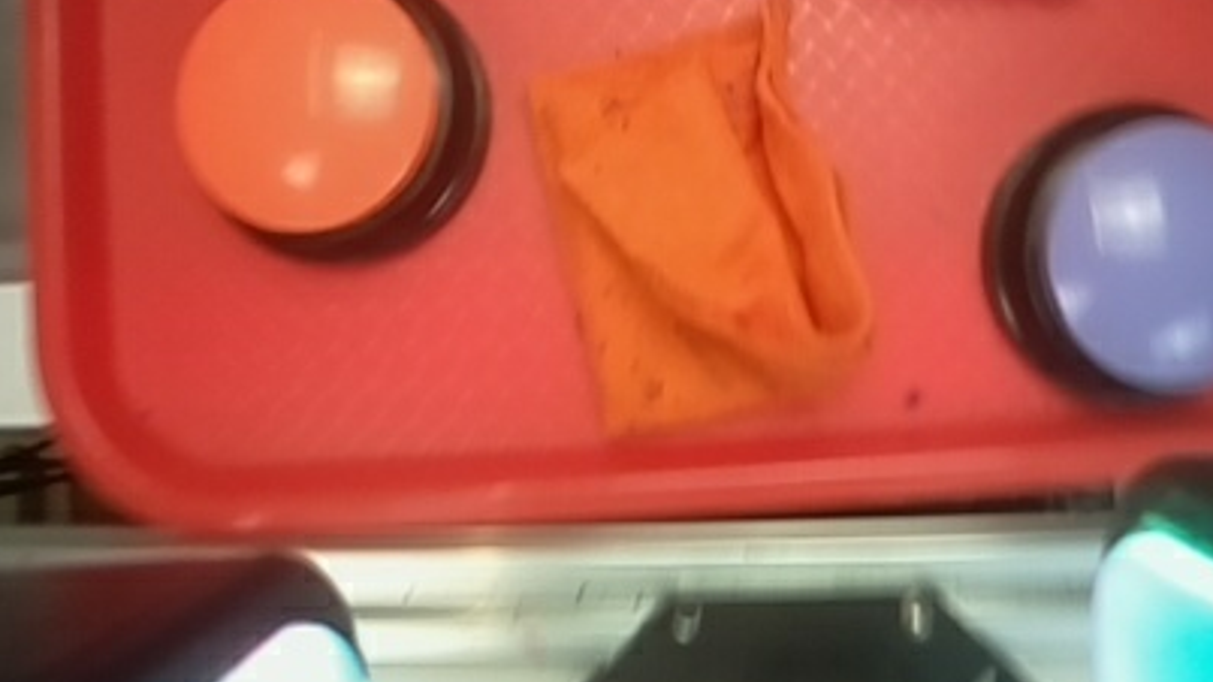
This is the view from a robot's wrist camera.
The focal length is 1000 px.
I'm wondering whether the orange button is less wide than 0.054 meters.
no

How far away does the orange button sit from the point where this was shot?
around 0.259 meters

